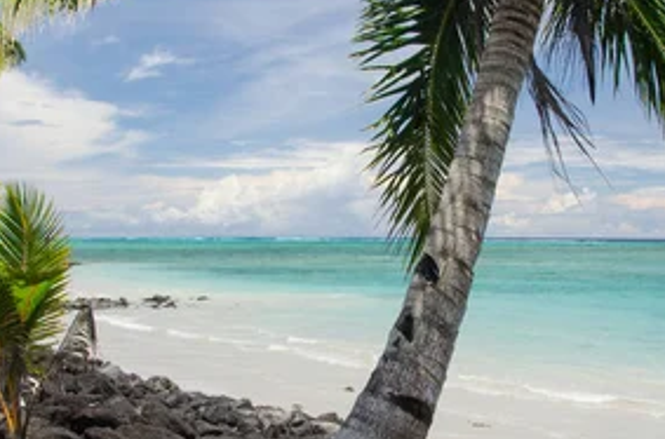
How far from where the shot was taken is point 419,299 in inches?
189

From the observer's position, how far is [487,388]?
14.1 m

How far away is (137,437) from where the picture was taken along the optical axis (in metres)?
6.53

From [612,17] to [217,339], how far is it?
589 inches

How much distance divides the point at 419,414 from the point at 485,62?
6.63 ft

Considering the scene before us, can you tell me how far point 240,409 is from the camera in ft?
35.3

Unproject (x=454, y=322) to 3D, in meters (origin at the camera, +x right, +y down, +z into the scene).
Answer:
(0.63, 0.53, 4.81)

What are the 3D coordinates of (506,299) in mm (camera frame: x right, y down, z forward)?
(6038, 2793, 32486)

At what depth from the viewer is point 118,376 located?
12688 mm

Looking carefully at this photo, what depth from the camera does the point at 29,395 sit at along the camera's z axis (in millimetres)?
6101

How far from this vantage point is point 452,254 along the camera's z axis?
485 cm

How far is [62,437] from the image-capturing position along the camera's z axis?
6.35 metres

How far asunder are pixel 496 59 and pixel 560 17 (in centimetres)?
252

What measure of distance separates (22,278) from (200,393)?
732 centimetres

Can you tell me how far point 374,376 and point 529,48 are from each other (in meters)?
2.08

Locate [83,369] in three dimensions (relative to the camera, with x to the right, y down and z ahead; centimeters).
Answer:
(-308, 187, 1155)

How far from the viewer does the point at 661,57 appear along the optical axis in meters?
7.06

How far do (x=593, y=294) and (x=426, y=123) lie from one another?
2987 centimetres
